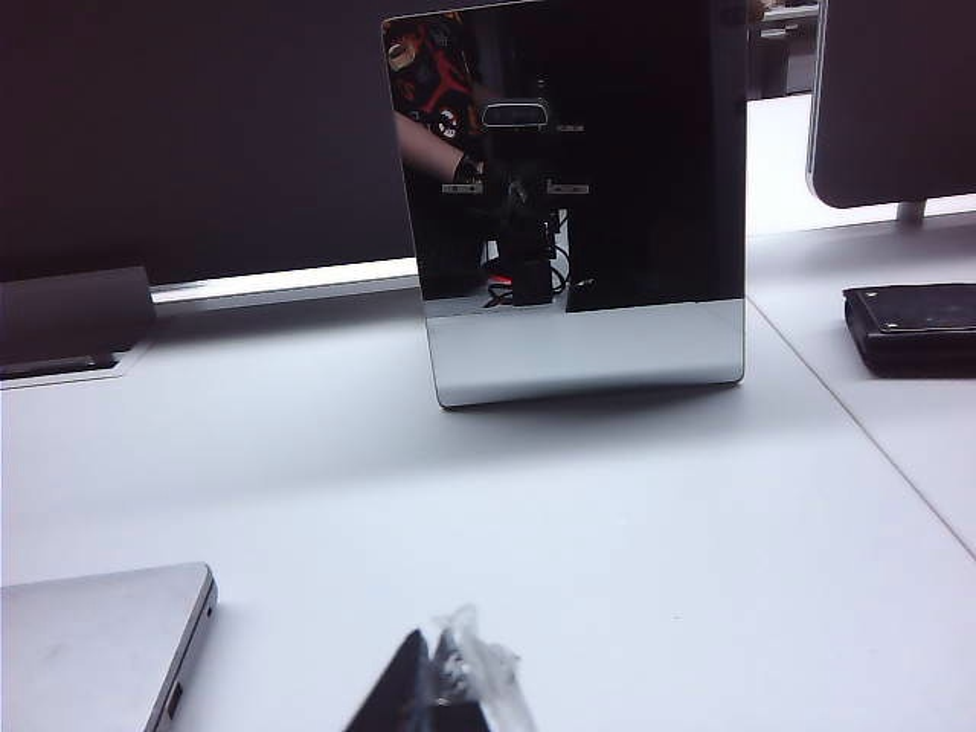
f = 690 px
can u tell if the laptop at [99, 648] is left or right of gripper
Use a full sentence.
The laptop at [99, 648] lies to the gripper's left.
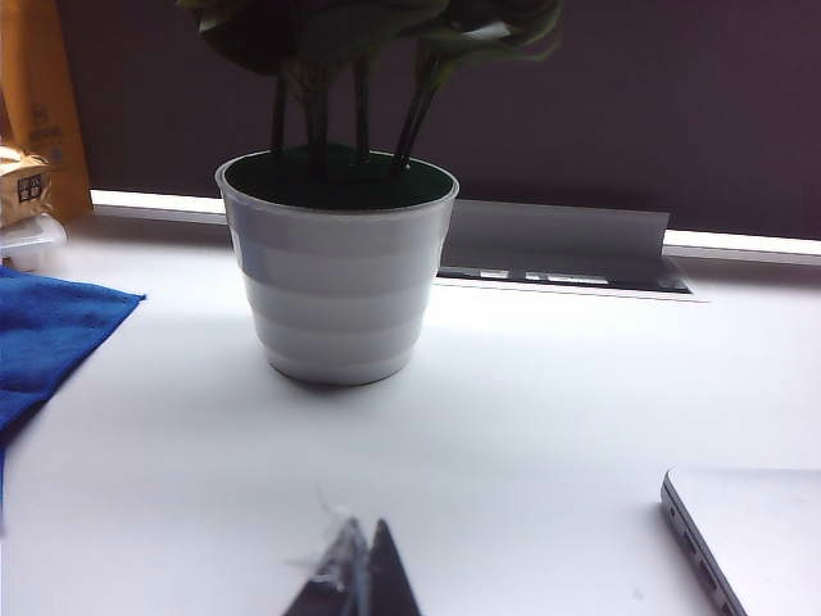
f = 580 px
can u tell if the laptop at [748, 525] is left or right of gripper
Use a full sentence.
The laptop at [748, 525] lies to the gripper's right.
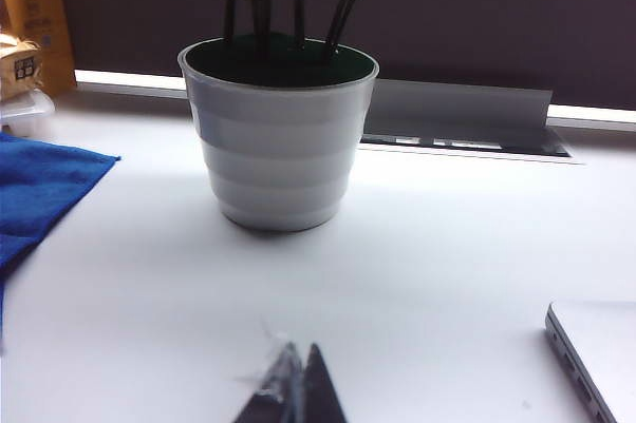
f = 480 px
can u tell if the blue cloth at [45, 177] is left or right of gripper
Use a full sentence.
The blue cloth at [45, 177] lies to the gripper's left.
